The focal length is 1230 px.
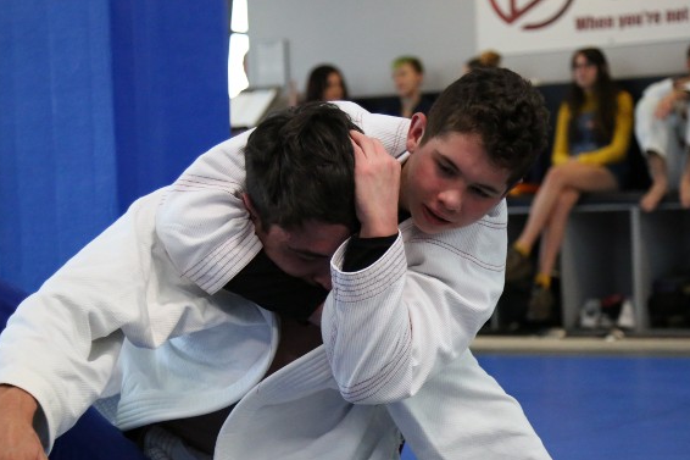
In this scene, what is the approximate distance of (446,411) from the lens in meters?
2.03

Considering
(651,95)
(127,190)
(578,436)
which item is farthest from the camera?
(651,95)

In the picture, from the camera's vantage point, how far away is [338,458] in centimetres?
205

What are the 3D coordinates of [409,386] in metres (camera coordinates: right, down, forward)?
(0.09, 0.23, 1.82)

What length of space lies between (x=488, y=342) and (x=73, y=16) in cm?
451

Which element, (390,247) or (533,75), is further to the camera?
(533,75)

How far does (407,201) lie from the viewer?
6.49 ft

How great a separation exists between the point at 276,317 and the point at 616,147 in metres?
5.62

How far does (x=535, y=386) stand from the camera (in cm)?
504

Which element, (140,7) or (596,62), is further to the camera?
(596,62)

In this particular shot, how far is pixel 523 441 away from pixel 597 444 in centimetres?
165

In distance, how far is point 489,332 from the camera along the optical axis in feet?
24.9

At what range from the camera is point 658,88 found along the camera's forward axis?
712cm

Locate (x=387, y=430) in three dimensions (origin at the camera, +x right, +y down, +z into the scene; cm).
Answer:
(7, 35, 215)

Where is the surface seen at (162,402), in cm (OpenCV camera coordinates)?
(-31, 29, 210)

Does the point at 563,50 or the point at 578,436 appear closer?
the point at 578,436

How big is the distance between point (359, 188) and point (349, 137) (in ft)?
0.45

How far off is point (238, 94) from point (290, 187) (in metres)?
7.96

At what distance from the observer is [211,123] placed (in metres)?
3.16

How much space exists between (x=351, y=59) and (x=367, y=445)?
279 inches

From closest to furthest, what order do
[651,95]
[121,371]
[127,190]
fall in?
[121,371], [127,190], [651,95]

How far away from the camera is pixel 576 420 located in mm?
4106

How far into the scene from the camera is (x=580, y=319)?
24.3 ft
